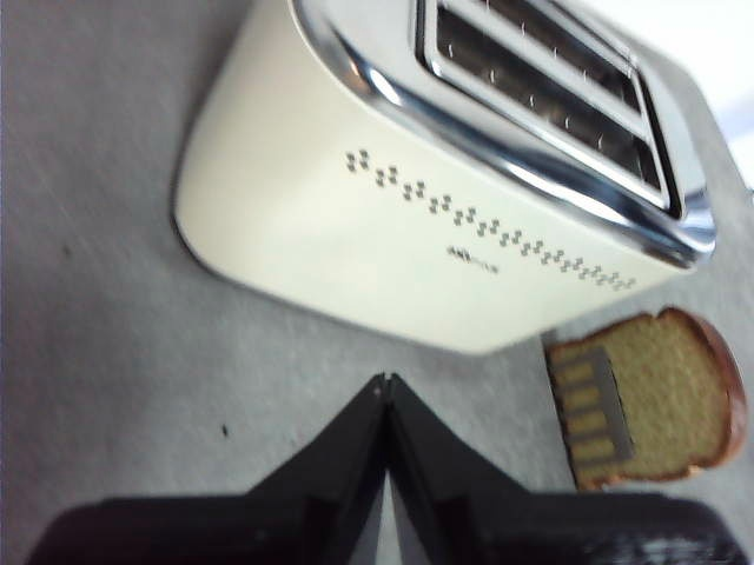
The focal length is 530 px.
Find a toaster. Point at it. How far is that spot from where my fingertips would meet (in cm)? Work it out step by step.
Where the fingertips would meet: pixel (385, 391), depth ≈ 13.3 cm
Toaster: pixel (460, 175), depth ≈ 20.4 cm
Ahead = object depth − fingertip depth = 20.4 − 13.3 = 7.1 cm
Right of the fingertips ≈ 2.8 cm
Down from the fingertips ≈ -6.8 cm
Total distance = √(ahead² + right² + down²) = √(7.1² + 2.8² + (-6.8)²) = 10.2 cm
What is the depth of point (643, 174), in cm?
26.8
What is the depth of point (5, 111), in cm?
28.2
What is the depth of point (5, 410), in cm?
23.2
